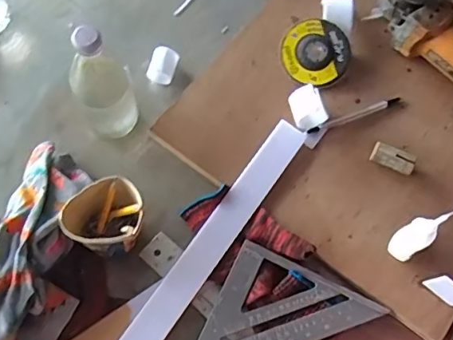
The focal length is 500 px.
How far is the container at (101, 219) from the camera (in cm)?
55.7
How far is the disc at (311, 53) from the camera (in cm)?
66.7
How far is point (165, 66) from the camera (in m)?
0.655
